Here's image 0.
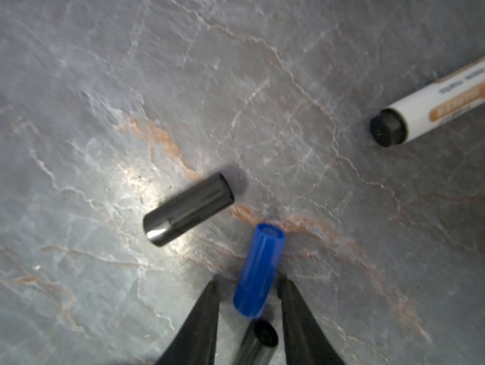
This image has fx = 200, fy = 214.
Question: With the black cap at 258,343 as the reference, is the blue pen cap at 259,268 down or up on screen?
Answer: up

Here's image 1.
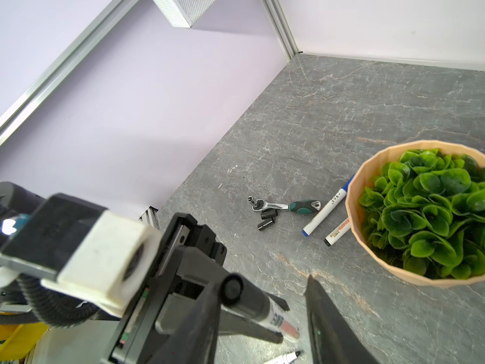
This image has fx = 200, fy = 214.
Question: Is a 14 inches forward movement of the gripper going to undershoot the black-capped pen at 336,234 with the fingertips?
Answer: no

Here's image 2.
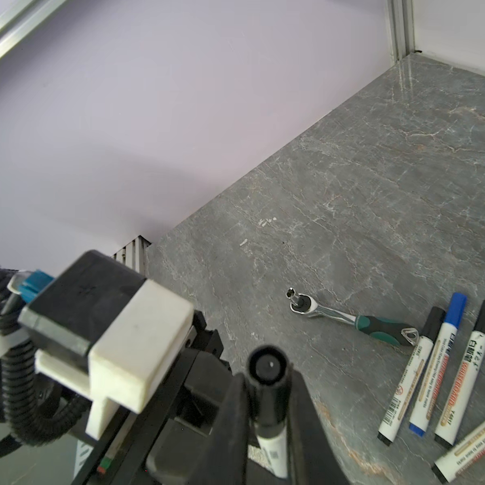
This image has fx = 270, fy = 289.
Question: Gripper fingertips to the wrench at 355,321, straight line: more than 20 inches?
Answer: no

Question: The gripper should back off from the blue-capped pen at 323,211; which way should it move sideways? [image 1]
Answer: left

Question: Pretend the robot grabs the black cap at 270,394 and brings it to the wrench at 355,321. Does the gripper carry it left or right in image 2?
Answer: right

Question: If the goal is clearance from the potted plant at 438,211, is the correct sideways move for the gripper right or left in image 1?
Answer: left

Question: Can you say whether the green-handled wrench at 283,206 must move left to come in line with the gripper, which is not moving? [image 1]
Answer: yes

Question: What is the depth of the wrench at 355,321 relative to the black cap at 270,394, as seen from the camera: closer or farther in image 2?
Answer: farther

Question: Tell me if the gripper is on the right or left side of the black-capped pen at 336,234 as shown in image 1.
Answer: left

